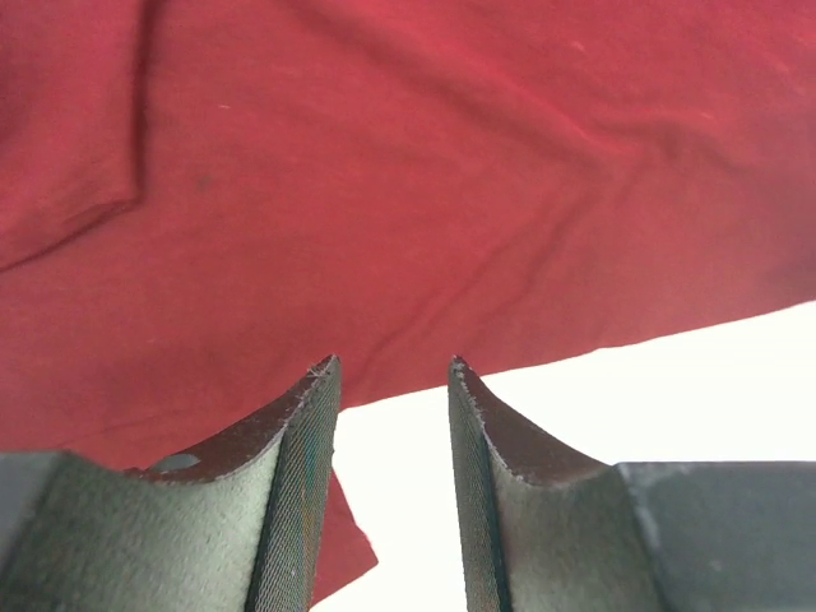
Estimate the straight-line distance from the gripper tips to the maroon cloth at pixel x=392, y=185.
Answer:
Around 14.7 cm to the maroon cloth at pixel x=392, y=185.
